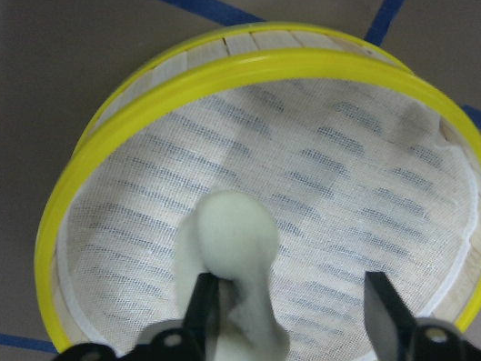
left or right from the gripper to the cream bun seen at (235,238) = left
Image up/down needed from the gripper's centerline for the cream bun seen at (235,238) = up
